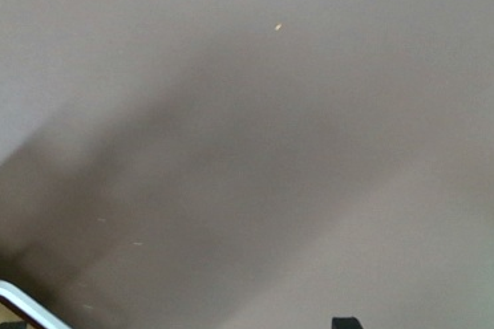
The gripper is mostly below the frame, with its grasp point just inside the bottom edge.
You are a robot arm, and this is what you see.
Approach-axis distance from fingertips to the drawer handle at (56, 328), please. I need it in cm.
33.2

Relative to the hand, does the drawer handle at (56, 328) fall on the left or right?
left

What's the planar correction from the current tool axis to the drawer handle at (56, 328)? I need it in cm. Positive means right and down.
-14.5, 16.7

